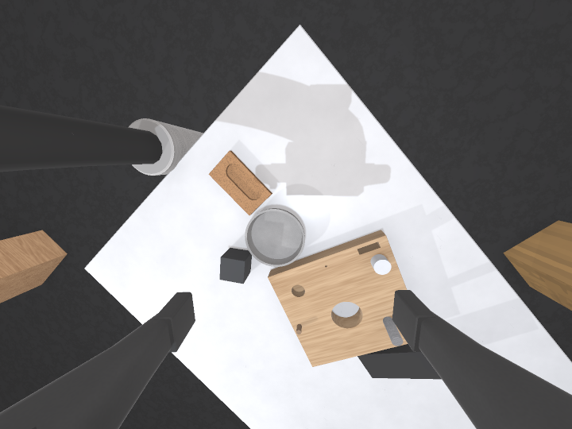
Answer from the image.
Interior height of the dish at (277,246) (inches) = 0.7
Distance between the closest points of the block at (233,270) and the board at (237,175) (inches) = 2.7
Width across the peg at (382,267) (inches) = 1.0
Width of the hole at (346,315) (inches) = 2.1
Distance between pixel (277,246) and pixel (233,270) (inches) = 3.3
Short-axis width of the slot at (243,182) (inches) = 1.1
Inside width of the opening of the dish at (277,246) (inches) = 3.7
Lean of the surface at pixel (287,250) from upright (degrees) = 89
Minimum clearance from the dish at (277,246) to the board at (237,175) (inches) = 0.3
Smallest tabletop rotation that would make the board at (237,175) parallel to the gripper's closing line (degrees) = 47
